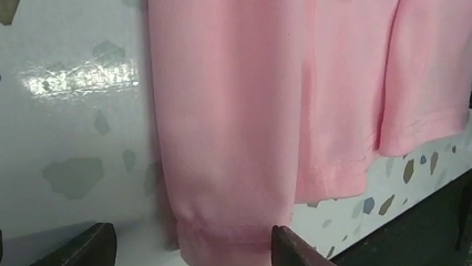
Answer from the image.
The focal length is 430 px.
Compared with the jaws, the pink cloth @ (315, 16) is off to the right.
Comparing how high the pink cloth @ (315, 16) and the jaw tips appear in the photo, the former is higher.
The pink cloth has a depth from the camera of 175 mm.
